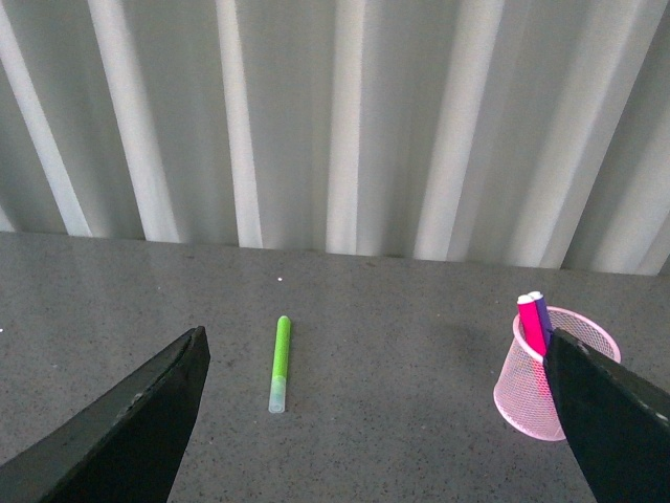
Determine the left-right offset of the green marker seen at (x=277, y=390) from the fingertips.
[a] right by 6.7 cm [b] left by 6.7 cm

[b] left by 6.7 cm

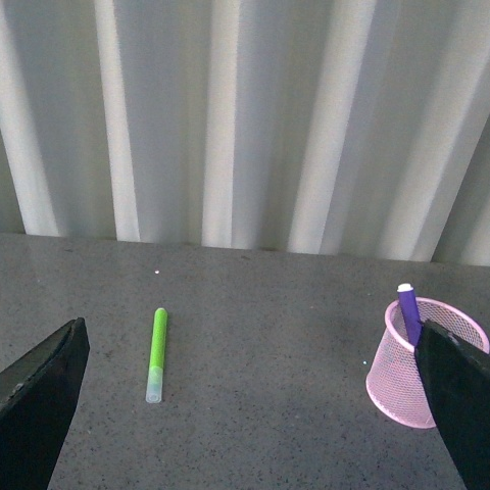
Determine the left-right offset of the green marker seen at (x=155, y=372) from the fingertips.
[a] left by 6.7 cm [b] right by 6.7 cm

[a] left by 6.7 cm

